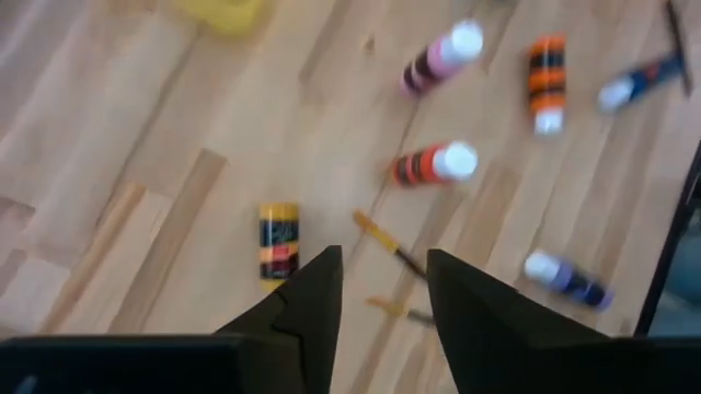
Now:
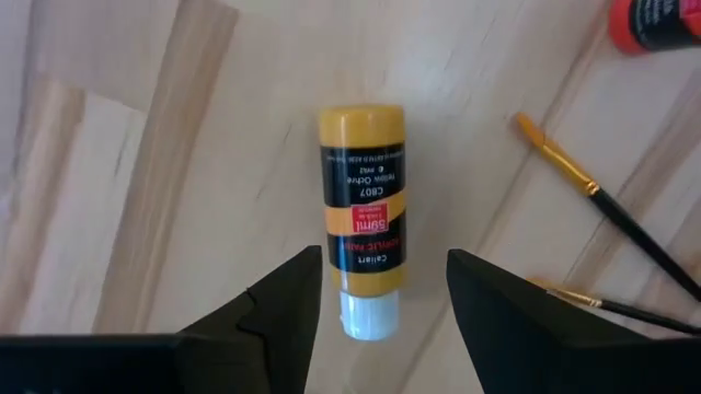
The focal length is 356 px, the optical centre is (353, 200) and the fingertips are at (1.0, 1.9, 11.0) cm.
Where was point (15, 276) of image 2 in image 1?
[69, 295]
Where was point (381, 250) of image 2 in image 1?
[285, 268]
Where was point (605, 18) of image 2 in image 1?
[392, 169]
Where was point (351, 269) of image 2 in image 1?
[270, 278]
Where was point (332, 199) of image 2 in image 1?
[263, 243]
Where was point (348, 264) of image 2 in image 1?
[270, 275]
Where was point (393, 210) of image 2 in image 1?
[292, 250]
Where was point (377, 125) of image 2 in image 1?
[286, 210]
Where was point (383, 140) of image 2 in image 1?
[289, 216]
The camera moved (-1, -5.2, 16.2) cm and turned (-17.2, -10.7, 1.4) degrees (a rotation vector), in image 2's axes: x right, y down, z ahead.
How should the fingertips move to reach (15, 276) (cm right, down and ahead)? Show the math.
Same point in image 1: (69, 295)
Lens distortion: small
Corrected for the turn = (69, 295) rotated by (17.2, 10.7, -1.4) degrees = (172, 186)
Shift in x = 172 - 15 = 157 px
Pixels from centre = 172 - 353 = -181 px
Depth = (focal length × move right - pixels from centre × move ahead) / shift = (356 × (-1) - (-181) × 16.2) / 157 = (-356 - (-2932.2)) / 157 = 2576.2 / 157 = 16.4 cm
Right of the camera ≈ -15.8 cm
Down from the camera ≈ 3.5 cm
Offset = (right, down, depth) - fingertips = (-15.8, 3.5, 16.4) - (1.0, 1.9, 11.0) = (-16.8, 1.6, 5.4) cm
Would closing now pinch that exact spot? no
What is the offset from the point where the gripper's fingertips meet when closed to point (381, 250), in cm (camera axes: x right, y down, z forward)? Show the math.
Same point in image 1: (285, 268)
Lens distortion: small
Corrected for the turn = (285, 268) rotated by (17.2, 10.7, -1.4) degrees = (354, 160)
Shift in y = 160 - 250 = -90 px
Pixels from centre = 160 - 200 = -40 px
Depth = (focal length × move down - pixels from centre × move ahead) / shift = (356 × (-5.2) - (-40) × 16.2) / (-90) = (-1851.2 - (-648)) / (-90) = -1203.2 / (-90) = 13.4 cm
Right of the camera = (x - centre x) × depth / focal length = (381 - 353) × 13.4 / 356 = 1.1 cm
Down from the camera = (y - centre y) × depth / focal length = (250 - 200) × 13.4 / 356 = 1.9 cm
Offset = (right, down, depth) - fingertips = (1.1, 1.9, 13.4) - (1.0, 1.9, 11.0) = (0.1, 0.0, 2.4) cm
Would closing now pinch that exact spot? no
